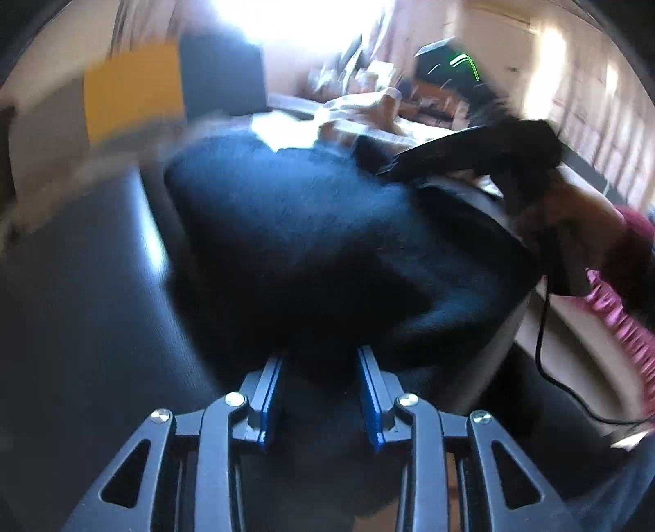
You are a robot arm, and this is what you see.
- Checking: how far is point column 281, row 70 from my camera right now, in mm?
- I'd say 1005 millimetres.
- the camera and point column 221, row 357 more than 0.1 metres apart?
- yes
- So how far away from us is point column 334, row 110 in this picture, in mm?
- Roughly 461 millimetres.
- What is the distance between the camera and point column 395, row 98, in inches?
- That's 15.9 inches.
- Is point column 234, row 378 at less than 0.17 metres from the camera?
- yes
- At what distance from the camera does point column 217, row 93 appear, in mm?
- I'd estimate 709 millimetres.
